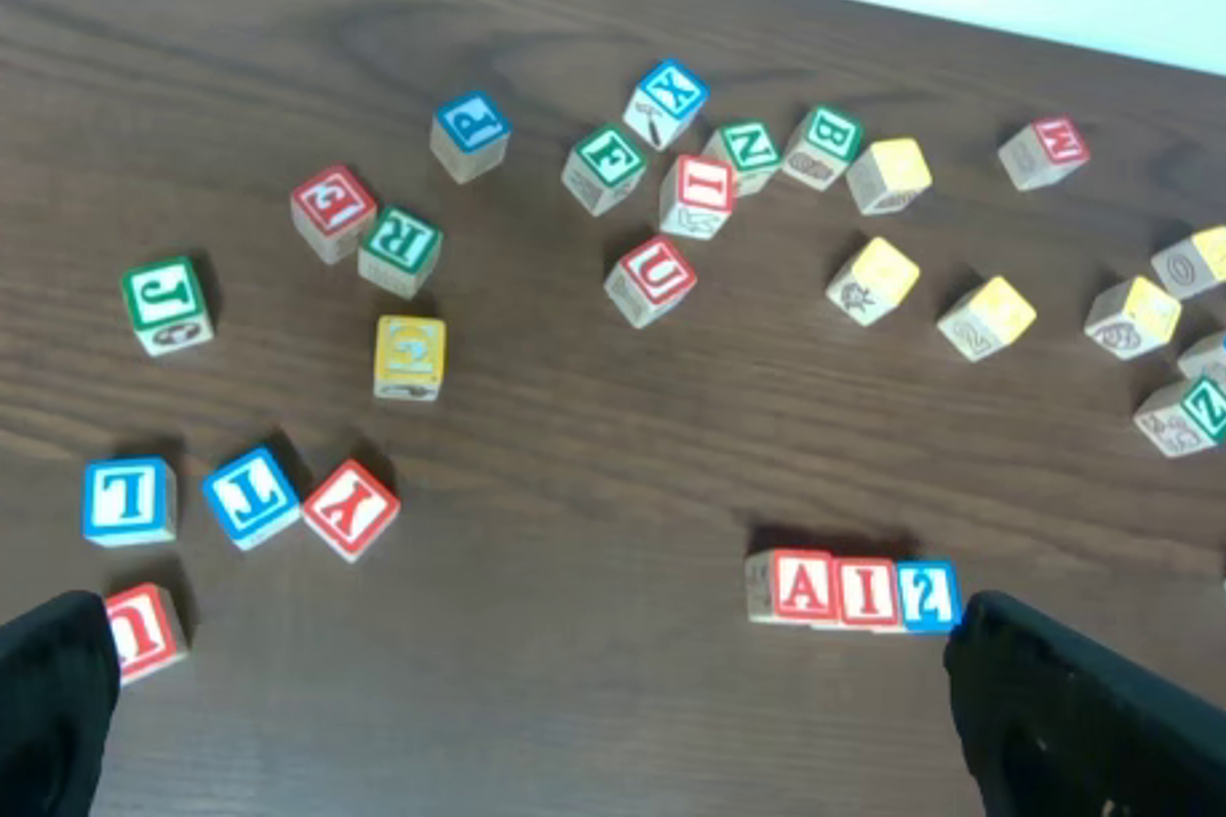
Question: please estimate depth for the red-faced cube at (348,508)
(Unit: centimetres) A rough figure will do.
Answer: Approx. 36 centimetres

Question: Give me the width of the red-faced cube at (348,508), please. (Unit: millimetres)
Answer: Approx. 31 millimetres

